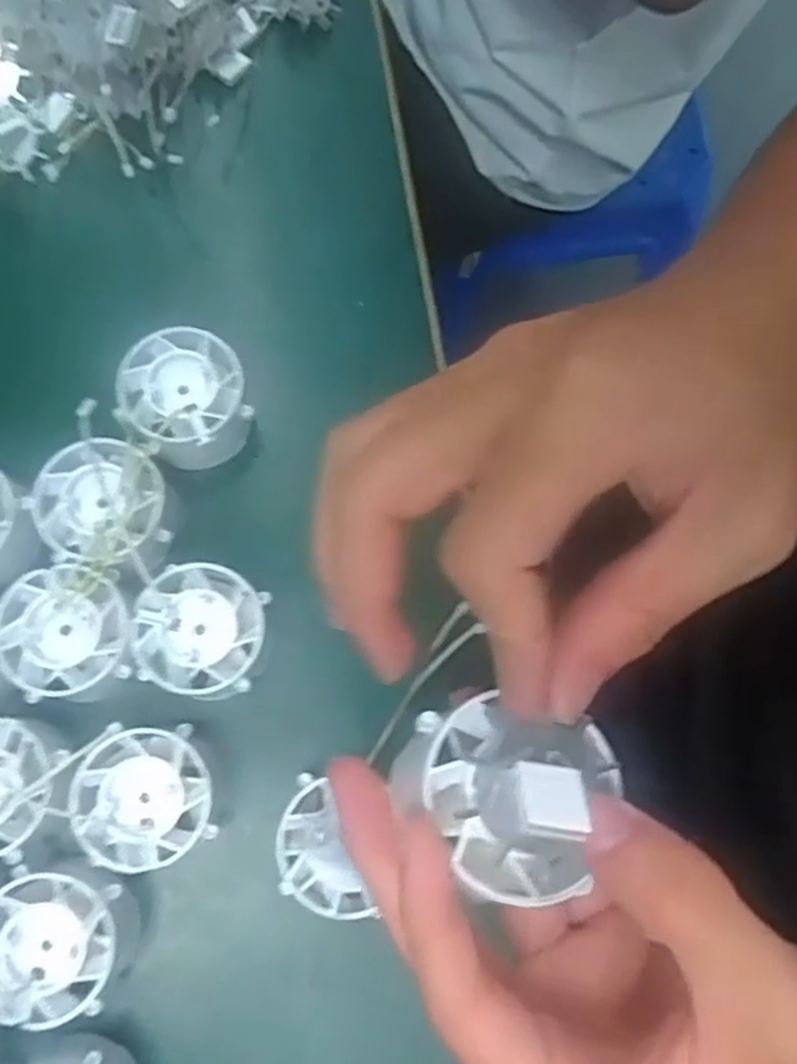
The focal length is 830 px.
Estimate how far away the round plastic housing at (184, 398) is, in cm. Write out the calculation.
Edges: (184, 325), (184, 470)
True size ~ 6.0 cm
Apparent size = 470 - 325 = 145 px
Distance = focal length * true size / apparent size = 830 * 6.0 / 145 = 34.3 cm
